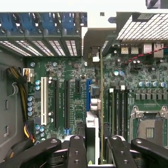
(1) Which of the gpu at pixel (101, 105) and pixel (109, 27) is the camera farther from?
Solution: the gpu at pixel (101, 105)
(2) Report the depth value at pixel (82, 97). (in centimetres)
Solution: 25.8 cm
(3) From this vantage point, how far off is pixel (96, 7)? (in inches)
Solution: 4.3 in
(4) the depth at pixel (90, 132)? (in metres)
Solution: 0.123 m
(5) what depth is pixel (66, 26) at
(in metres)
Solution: 0.143 m
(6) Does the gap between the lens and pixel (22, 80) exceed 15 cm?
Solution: yes
